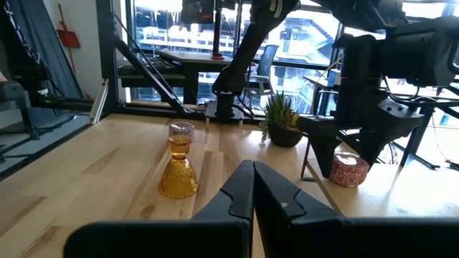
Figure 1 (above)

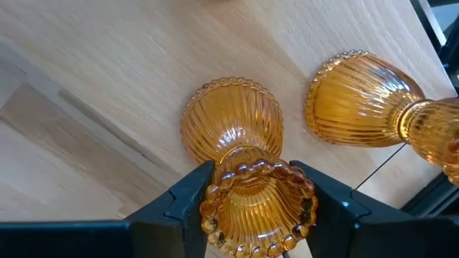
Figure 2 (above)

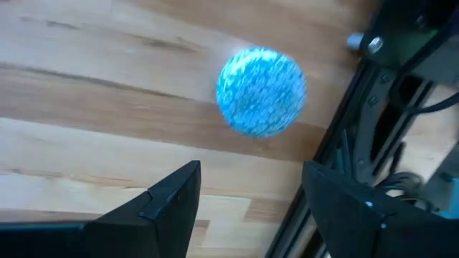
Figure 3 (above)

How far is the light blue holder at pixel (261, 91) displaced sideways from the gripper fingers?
right 0.008 metres
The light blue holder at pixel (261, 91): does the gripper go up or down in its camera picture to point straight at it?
up
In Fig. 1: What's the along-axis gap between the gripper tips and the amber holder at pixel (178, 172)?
approx. 0.240 metres
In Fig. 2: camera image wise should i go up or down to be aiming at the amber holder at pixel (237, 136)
up
